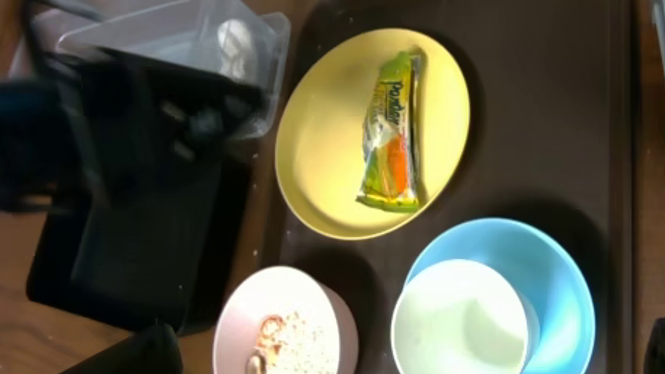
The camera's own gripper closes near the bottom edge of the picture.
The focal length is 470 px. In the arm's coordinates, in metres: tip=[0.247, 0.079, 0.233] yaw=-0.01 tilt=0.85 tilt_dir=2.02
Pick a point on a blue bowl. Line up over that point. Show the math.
Blue bowl: at (496, 242)
Spot straight below the gripper: (571, 349)
Offset right in the picture ≈ -0.039 m
Offset up in the picture ≈ 0.067 m
Picture right, in the arm's axes = (cos(yaw), sin(yaw)) = (cos(-0.01), sin(-0.01)) = (1.000, -0.010)
Picture up, in the arm's axes = (-sin(yaw), cos(yaw)) = (0.010, 1.000)
Move = offset right * picture right + offset up * picture up = -0.039 * (1.000, -0.010) + 0.067 * (0.010, 1.000) = (-0.038, 0.067) m
Target = tip + move = (0.247, 0.079) + (-0.038, 0.067) = (0.209, 0.146) m
Length of the move = sqrt((-0.038)^2 + 0.067^2) = 0.077 m
Lined up already (within 0.02 m)? 0.077 >= 0.02, so no
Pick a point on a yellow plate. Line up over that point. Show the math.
Yellow plate: at (317, 150)
Spot straight below the gripper: (571, 349)
Offset right in the picture ≈ -0.206 m
Offset up in the picture ≈ 0.168 m
Picture right, in the arm's axes = (cos(yaw), sin(yaw)) = (cos(-0.01), sin(-0.01)) = (1.000, -0.010)
Picture up, in the arm's axes = (-sin(yaw), cos(yaw)) = (0.010, 1.000)
Move = offset right * picture right + offset up * picture up = -0.206 * (1.000, -0.010) + 0.168 * (0.010, 1.000) = (-0.204, 0.170) m
Target = tip + move = (0.247, 0.079) + (-0.204, 0.170) = (0.043, 0.249) m
Length of the move = sqrt((-0.204)^2 + 0.170^2) = 0.266 m
Lined up already (within 0.02 m)? 0.266 >= 0.02, so no
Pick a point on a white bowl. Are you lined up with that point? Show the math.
White bowl: at (280, 291)
Spot straight below the gripper: (571, 349)
Offset right in the picture ≈ -0.216 m
Offset up in the picture ≈ 0.040 m
Picture right, in the arm's axes = (cos(yaw), sin(yaw)) = (cos(-0.01), sin(-0.01)) = (1.000, -0.010)
Picture up, in the arm's axes = (-sin(yaw), cos(yaw)) = (0.010, 1.000)
Move = offset right * picture right + offset up * picture up = -0.216 * (1.000, -0.010) + 0.040 * (0.010, 1.000) = (-0.216, 0.042) m
Target = tip + move = (0.247, 0.079) + (-0.216, 0.042) = (0.031, 0.121) m
Length of the move = sqrt((-0.216)^2 + 0.042^2) = 0.220 m
Lined up (within 0.02 m)? 0.220 >= 0.02, so no
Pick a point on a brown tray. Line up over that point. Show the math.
Brown tray: at (526, 9)
Spot straight below the gripper: (571, 349)
Offset right in the picture ≈ -0.011 m
Offset up in the picture ≈ 0.256 m
Picture right, in the arm's axes = (cos(yaw), sin(yaw)) = (cos(-0.01), sin(-0.01)) = (1.000, -0.010)
Picture up, in the arm's axes = (-sin(yaw), cos(yaw)) = (0.010, 1.000)
Move = offset right * picture right + offset up * picture up = -0.011 * (1.000, -0.010) + 0.256 * (0.010, 1.000) = (-0.008, 0.256) m
Target = tip + move = (0.247, 0.079) + (-0.008, 0.256) = (0.239, 0.335) m
Length of the move = sqrt((-0.008)^2 + 0.256^2) = 0.256 m
Lined up already (within 0.02 m)? 0.256 >= 0.02, so no
